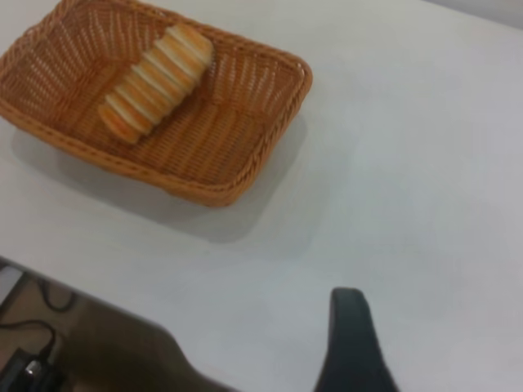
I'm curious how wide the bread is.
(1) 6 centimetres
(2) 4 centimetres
1

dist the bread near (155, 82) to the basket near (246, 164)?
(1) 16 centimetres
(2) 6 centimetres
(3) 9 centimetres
1

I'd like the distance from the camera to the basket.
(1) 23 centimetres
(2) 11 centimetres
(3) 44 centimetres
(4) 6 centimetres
3

